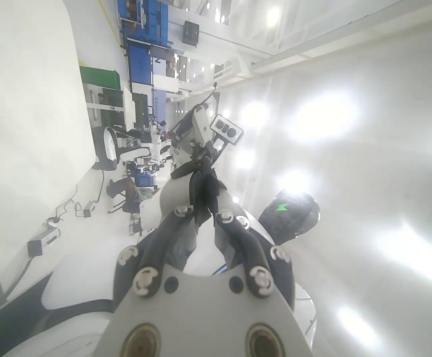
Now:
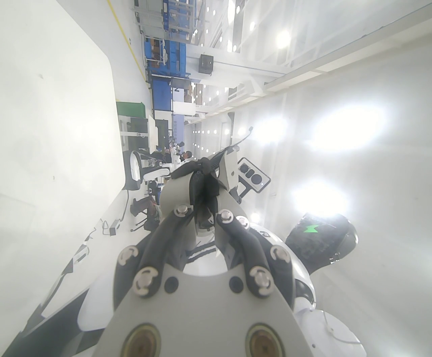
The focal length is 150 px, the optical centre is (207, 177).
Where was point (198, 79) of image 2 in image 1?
[181, 50]
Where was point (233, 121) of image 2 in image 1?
[218, 102]
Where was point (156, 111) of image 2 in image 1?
[133, 84]
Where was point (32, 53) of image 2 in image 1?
out of view
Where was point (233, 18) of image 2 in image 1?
out of view
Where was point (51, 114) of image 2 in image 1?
out of view
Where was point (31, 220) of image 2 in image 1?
out of view
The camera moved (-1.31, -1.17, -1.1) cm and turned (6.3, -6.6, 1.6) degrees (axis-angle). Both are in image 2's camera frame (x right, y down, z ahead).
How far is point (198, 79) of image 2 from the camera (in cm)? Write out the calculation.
In image 1: (181, 50)
Lens distortion: small
With the camera's turn undone = (181, 50) rotated by (-6.3, 6.6, -1.6) degrees = (197, 78)
Shift in x = 197 - 198 = -1 px, too small to triangulate
Depth by eye ≈ 450.0 cm
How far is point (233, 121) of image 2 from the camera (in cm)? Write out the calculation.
In image 1: (218, 102)
Lens distortion: small
With the camera's turn undone = (218, 102) rotated by (-6.3, 6.6, -1.6) degrees = (233, 120)
Shift in y = 120 - 121 = -1 px, too small to triangulate
Depth by eye ≈ 615.1 cm
